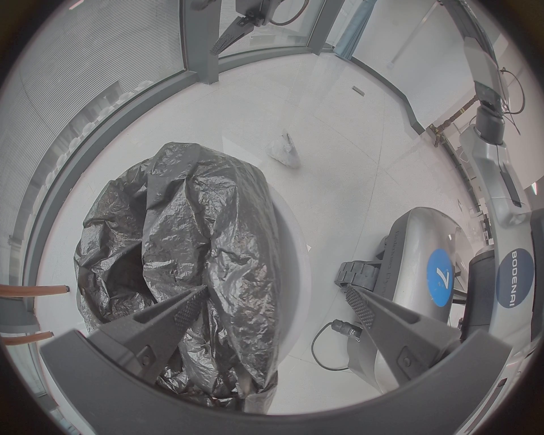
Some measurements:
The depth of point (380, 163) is 22.4 inches.
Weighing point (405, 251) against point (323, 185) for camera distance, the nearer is point (405, 251).
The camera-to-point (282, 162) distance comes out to 16.7 inches.
